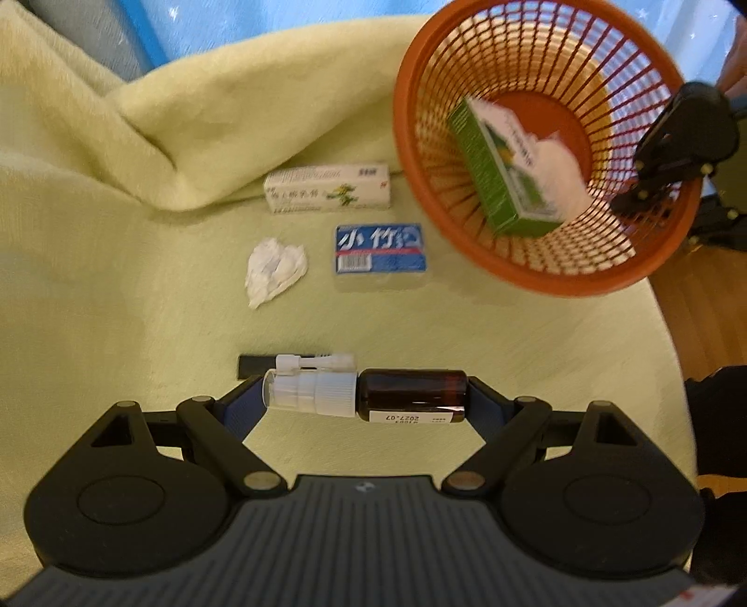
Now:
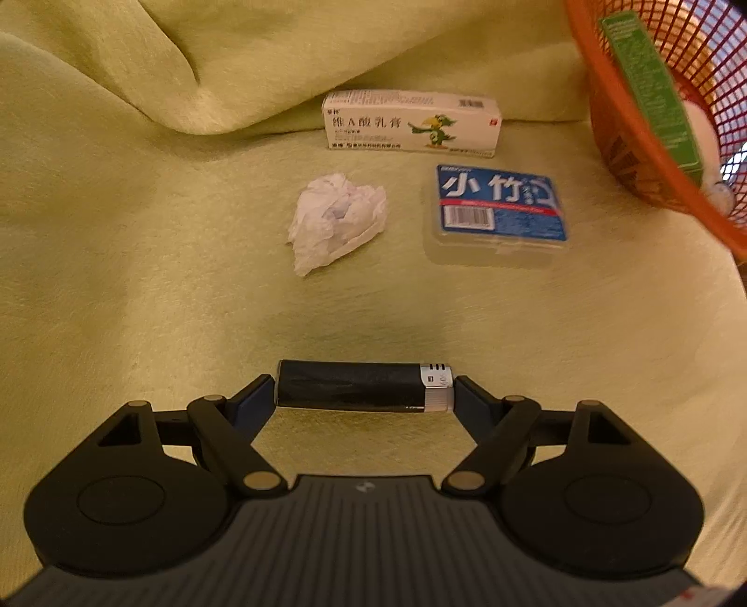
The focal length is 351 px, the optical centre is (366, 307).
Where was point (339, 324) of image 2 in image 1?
[278, 336]
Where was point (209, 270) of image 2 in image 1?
[200, 307]
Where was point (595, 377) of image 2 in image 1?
hidden
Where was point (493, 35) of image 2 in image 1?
[382, 113]
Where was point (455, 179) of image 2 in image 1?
[348, 235]
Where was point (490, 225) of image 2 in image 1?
[368, 266]
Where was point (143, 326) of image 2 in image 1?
[160, 345]
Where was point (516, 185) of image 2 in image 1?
[391, 234]
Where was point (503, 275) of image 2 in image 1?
[381, 298]
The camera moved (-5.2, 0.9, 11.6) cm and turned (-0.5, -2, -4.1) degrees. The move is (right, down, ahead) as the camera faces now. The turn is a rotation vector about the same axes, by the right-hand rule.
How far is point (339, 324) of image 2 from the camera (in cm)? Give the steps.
In image 1: (278, 336)
Lens distortion: small
Without the rotation = (278, 336) rotated by (0.5, 2, 4.1) degrees = (289, 327)
Parallax in x = 289 - 339 = -50 px
Pixels from centre = 289 - 366 = -77 px
Depth = (focal length × move right - pixels from centre × move ahead) / parallax = (351 × (-5.2) - (-77) × 11.6) / (-50) = (-1825.2 - (-893.2)) / (-50) = -932 / (-50) = 18.6 cm
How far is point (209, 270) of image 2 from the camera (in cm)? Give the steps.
In image 1: (200, 307)
Lens distortion: too large to triangulate
Depth ≈ 19.0 cm
